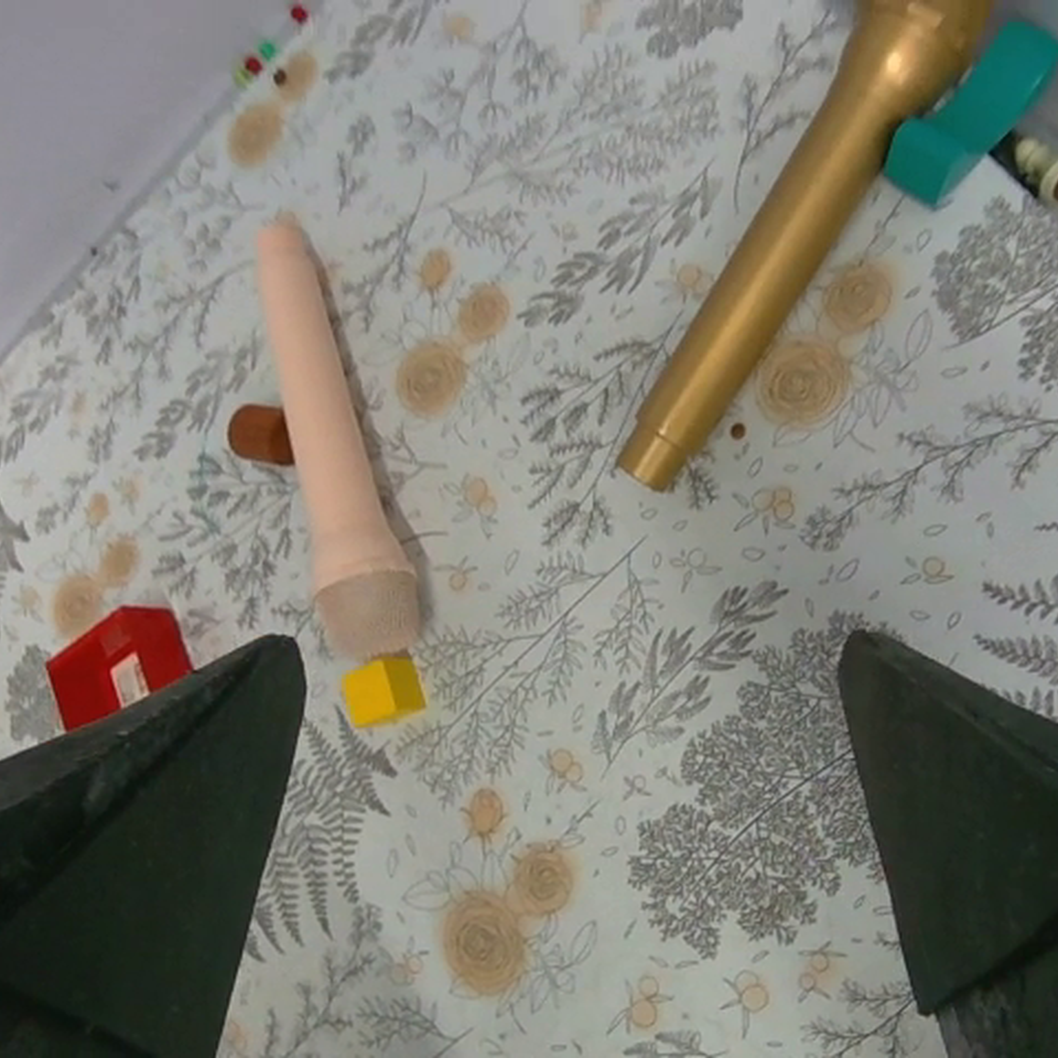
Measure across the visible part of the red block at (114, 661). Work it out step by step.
True span: about 7.6 cm
Endpoints: (54, 693), (177, 629)
Apparent span = sqrt((177 - 54)^2 + (693 - 629)^2) = 139 px
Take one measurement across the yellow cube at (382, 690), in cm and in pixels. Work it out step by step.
True span: about 3.4 cm
Endpoints: (347, 699), (419, 681)
Apparent span = sqrt((419 - 347)^2 + (699 - 681)^2) = 74 px
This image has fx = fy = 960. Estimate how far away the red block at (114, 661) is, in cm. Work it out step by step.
Depth = focal length * true span / apparent span = 960 * 7.6 / 139 = 52.5 cm
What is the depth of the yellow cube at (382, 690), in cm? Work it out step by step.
Depth = focal length * true span / apparent span = 960 * 3.4 / 74 = 44.1 cm
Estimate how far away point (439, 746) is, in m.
0.44
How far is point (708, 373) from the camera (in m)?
0.39
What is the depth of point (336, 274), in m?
0.51
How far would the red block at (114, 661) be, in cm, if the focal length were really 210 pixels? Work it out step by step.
Depth = focal length * true span / apparent span = 210 * 7.6 / 139 = 11.5 cm
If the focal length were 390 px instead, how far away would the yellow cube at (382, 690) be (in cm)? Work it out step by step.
Depth = focal length * true span / apparent span = 390 * 3.4 / 74 = 17.9 cm
